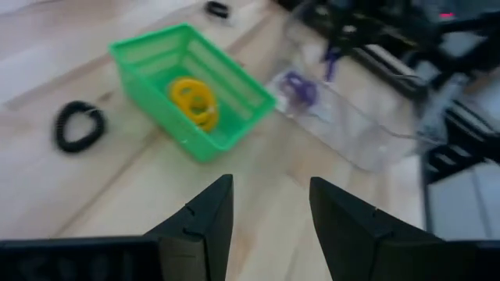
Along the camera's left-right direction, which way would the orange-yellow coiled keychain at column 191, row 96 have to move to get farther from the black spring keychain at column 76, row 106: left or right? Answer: Right.
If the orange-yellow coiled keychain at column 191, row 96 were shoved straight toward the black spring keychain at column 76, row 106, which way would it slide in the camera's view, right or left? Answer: Left.
